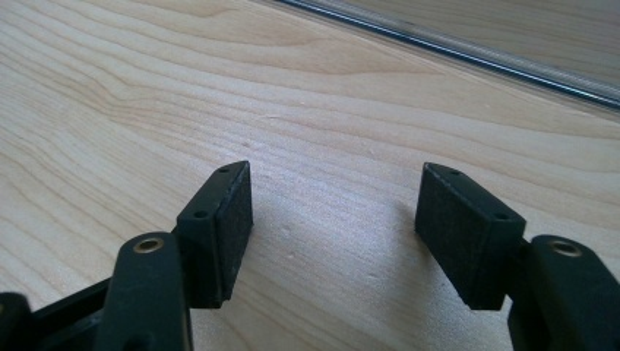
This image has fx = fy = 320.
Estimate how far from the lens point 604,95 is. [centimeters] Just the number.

13.3

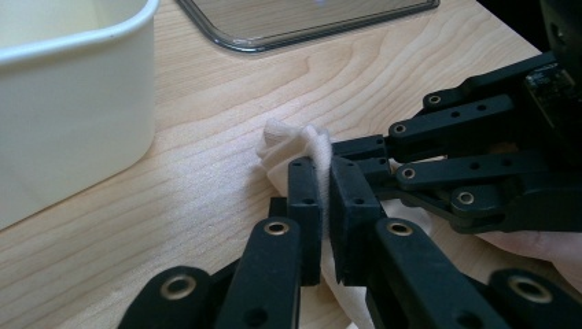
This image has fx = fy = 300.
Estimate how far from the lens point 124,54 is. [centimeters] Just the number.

8.5

